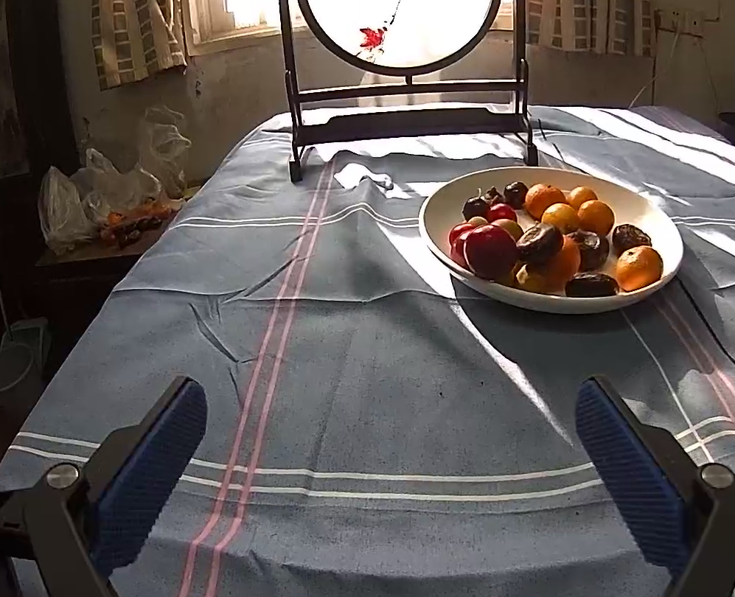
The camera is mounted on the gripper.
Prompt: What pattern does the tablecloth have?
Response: It has pairs of white and pink stripes that cross each other on a blue-grey background.

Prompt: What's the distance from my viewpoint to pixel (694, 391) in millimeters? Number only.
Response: 252

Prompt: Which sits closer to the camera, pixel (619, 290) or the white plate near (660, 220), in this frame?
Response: pixel (619, 290)

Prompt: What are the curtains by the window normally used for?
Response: Blocking light and giving privacy

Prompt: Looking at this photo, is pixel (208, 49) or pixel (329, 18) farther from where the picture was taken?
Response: pixel (208, 49)

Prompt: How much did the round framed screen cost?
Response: Can't tell from the photo

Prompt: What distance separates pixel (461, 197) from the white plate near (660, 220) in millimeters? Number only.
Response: 217

